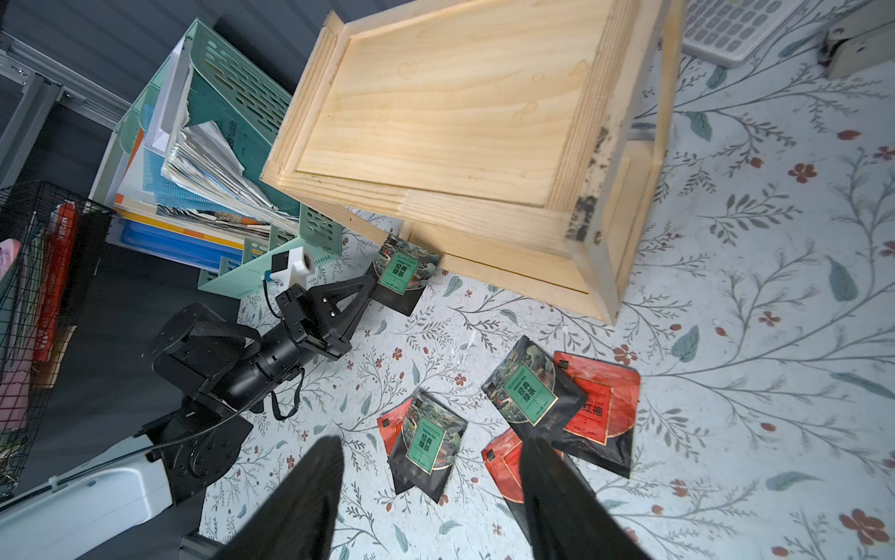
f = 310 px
Question: For this image, determine the depth of the black foil green-label tea bag near x=427, y=446.
Answer: 38.6cm

Question: open gripper how much for the black foil green-label tea bag near x=427, y=446?
Answer: 7.9cm

Question: Quick one: depth of the calculator?
Answer: 32.3cm

